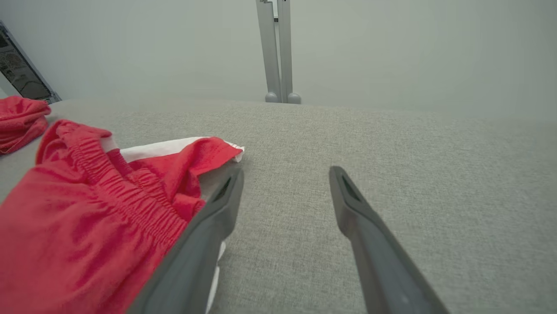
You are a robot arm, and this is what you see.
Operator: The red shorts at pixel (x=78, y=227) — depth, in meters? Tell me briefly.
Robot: From the lens, the red shorts at pixel (x=78, y=227) is about 0.122m away.
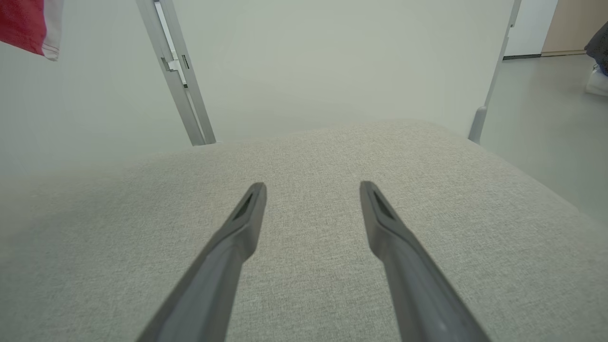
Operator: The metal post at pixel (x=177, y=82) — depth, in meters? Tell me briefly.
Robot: From the lens, the metal post at pixel (x=177, y=82) is about 0.652m away.
